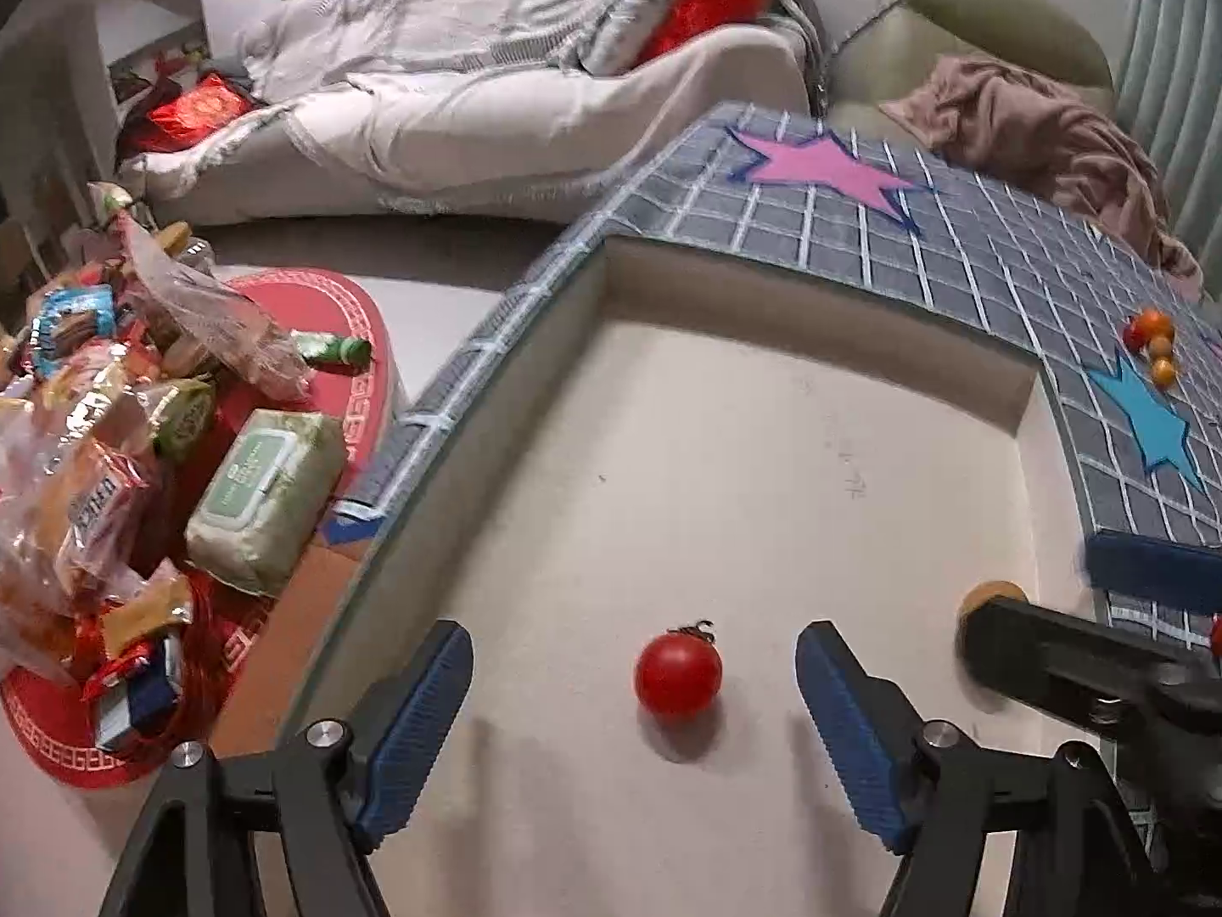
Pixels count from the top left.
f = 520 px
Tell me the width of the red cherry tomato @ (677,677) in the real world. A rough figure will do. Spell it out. Two centimetres
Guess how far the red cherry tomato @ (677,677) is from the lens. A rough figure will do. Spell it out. Twelve centimetres
